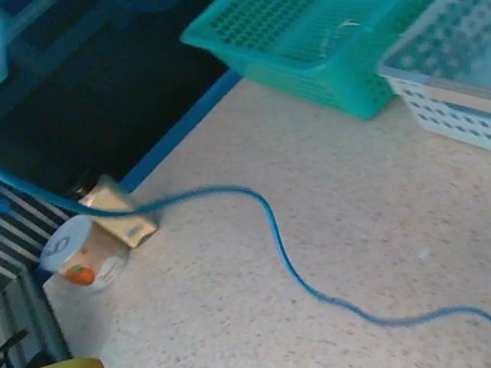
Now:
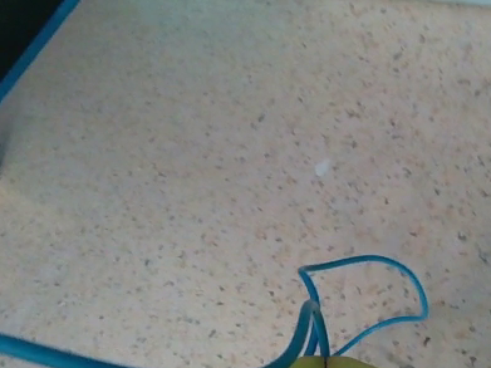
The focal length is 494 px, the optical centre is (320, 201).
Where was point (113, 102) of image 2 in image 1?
[259, 184]
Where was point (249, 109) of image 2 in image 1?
[370, 206]
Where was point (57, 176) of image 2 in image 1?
[213, 232]
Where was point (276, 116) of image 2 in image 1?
[390, 214]
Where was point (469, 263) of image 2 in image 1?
out of view
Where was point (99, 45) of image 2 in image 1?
[244, 137]
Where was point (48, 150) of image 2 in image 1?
[204, 211]
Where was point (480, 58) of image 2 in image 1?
out of view
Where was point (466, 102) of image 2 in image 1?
out of view
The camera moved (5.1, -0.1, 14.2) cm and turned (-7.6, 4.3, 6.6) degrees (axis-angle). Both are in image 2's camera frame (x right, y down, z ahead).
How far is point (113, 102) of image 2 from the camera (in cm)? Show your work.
Same point in image 1: (259, 184)
Lens distortion: small
Corrected for the turn = (259, 184) rotated by (7.6, -4.3, -6.6) degrees = (215, 127)
Disparity in x = 215 − 113 = 102 px
Pixels from centre = 215 − 320 = -105 px
Depth = (focal length × move right − pixels from centre × move ahead) ÷ disparity = (494 × 5.1 − (-105) × 14.2) ÷ 102 = (2519.4 − (-1491)) ÷ 102 = 4010.4 ÷ 102 = 39.3 cm
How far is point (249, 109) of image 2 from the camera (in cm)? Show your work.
Same point in image 1: (370, 206)
Lens distortion: small
Corrected for the turn = (370, 206) rotated by (7.6, -4.3, -6.6) degrees = (329, 137)
Disparity in x = 329 − 249 = 80 px
Pixels from centre = 329 − 320 = 9 px
Depth = (focal length × move right − pixels from centre × move ahead) ÷ disparity = (494 × 5.1 − 9 × 14.2) ÷ 80 = (2519.4 − 127.8) ÷ 80 = 2391.6 ÷ 80 = 29.9 cm
